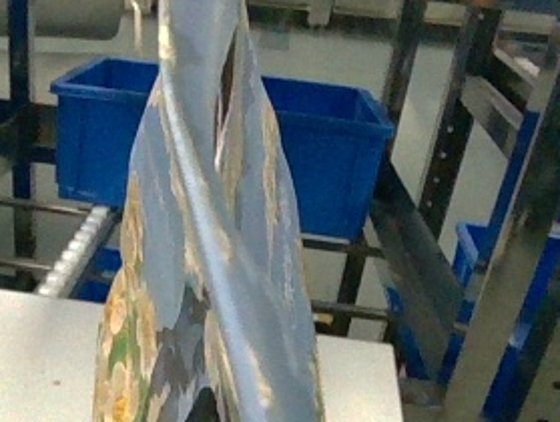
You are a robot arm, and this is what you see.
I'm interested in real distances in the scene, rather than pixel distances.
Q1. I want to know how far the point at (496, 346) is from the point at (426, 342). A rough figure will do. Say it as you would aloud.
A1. one hundred sixty-nine millimetres

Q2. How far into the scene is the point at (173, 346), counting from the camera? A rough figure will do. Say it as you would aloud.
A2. one hundred twenty-six millimetres

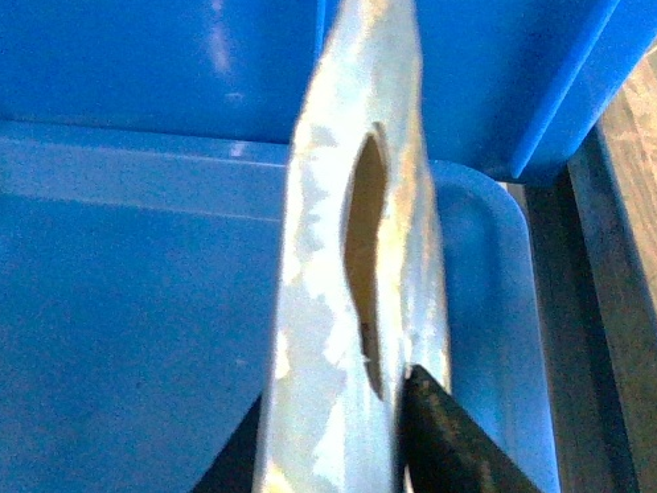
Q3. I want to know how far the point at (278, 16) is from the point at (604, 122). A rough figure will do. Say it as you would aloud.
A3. one hundred sixty-six millimetres

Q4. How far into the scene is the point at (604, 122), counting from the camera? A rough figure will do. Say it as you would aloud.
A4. two hundred fifty-seven millimetres

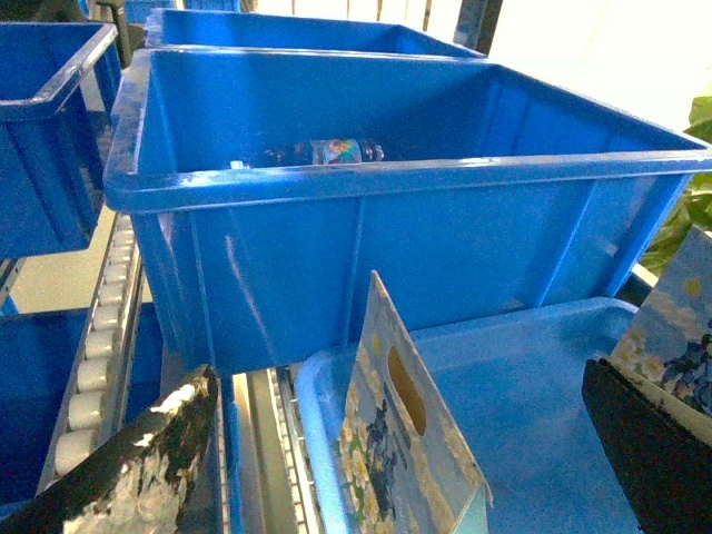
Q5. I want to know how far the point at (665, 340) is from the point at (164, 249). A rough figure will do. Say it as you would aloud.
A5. three hundred forty millimetres

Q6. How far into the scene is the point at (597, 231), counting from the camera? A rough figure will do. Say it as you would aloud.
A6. three hundred ninety-five millimetres

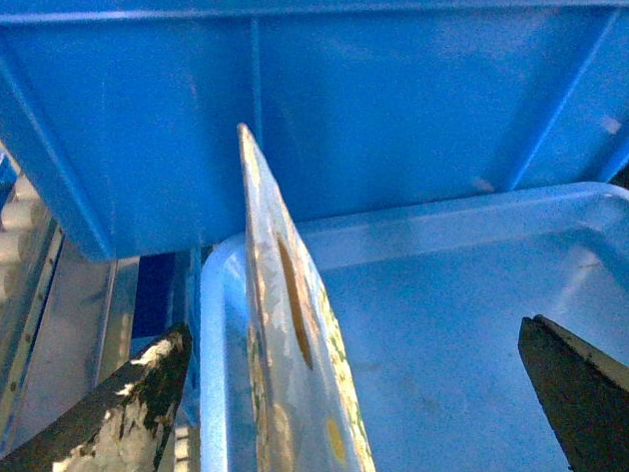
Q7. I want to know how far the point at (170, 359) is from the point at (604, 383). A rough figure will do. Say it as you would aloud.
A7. eighty-six millimetres

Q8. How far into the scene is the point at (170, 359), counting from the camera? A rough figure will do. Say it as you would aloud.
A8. eighty-seven millimetres

